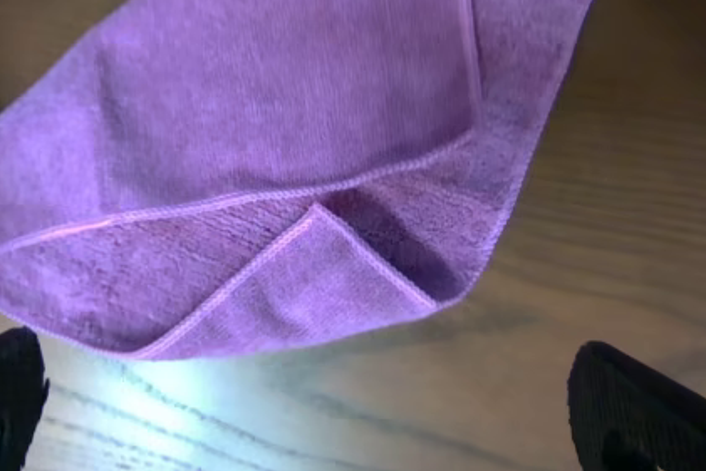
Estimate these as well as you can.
the cloth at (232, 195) left/right of gripper: left
the cloth depth along approach from the jaw tips: 14.4 cm
